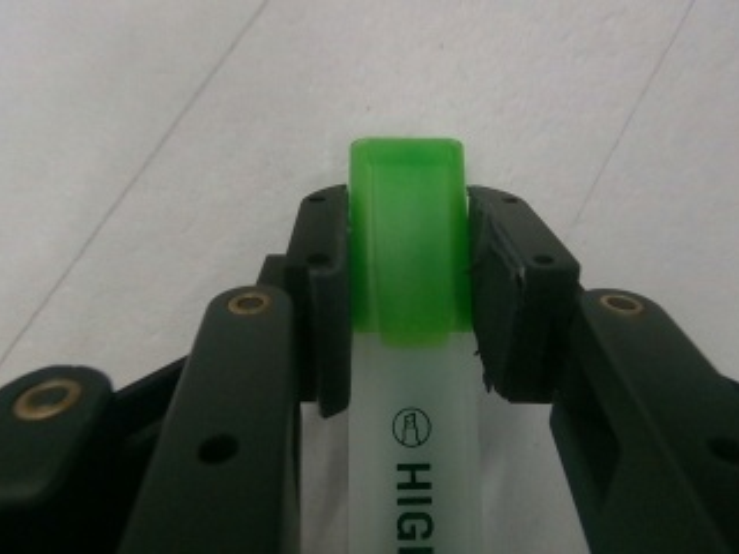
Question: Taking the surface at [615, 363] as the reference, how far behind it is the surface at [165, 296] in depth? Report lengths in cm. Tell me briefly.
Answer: 4.7 centimeters farther.

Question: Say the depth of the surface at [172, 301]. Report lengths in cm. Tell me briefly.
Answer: Around 11.1 centimeters.

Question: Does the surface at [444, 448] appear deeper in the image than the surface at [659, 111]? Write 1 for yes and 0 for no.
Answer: 0

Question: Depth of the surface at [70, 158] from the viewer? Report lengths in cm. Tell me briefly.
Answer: Somewhere near 11.7 centimeters.

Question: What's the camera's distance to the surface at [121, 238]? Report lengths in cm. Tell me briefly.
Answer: Depth: 11.3 centimeters.

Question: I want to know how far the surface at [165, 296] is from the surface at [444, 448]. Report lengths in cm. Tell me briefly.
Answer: It comes to 6.8 centimeters.

